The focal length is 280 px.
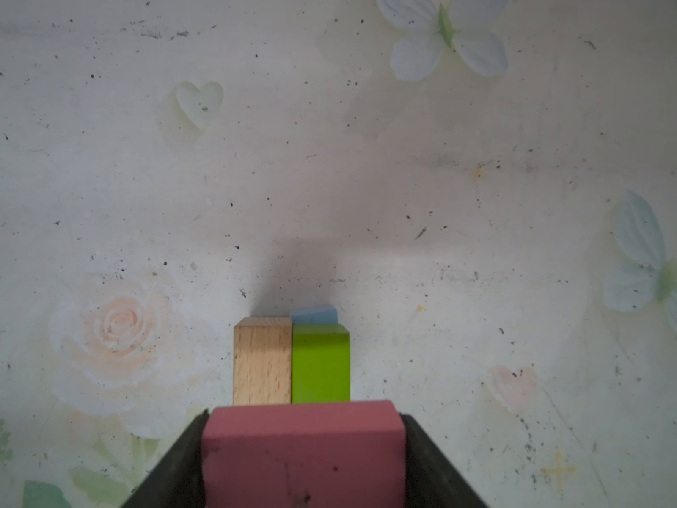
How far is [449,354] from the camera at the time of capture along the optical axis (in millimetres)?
213

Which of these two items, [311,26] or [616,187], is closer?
[311,26]

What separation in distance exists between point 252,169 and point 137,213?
8.6 centimetres

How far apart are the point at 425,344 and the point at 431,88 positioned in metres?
0.175

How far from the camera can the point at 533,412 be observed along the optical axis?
0.722ft

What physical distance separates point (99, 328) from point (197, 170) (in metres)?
0.124

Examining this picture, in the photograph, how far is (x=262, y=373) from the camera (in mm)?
133

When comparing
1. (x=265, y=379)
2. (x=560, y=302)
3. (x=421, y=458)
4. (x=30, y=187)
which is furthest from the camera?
(x=560, y=302)

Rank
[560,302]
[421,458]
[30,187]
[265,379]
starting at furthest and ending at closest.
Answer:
[560,302] → [30,187] → [265,379] → [421,458]

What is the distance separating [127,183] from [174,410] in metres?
0.152

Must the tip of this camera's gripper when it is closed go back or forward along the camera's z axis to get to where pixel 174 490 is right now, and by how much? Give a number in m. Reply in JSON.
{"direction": "back", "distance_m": 0.030}

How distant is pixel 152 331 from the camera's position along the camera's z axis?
182 mm

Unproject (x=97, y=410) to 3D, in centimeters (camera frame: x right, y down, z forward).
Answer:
(-16.7, 10.1, 17.3)

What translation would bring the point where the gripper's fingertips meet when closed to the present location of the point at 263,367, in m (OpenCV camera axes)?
(-0.024, -0.003, 0.042)

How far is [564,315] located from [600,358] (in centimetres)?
4.0

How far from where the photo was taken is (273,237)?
199mm

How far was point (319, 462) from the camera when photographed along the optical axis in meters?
0.082

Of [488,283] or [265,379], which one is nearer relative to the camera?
[265,379]

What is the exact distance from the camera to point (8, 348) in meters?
0.166

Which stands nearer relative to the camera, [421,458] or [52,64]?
[421,458]

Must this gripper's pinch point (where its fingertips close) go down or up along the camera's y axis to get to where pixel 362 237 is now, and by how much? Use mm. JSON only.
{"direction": "up", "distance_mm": 65}

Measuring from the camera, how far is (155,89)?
19.4cm

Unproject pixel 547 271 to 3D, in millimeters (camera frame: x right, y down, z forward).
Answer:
(151, 13, 229)

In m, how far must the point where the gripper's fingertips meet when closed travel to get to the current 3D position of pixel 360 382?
0.118

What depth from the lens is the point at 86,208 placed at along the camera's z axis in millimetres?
181

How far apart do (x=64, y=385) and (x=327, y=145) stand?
24.2 cm

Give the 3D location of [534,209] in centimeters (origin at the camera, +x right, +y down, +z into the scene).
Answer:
(14.1, -2.9, 23.0)
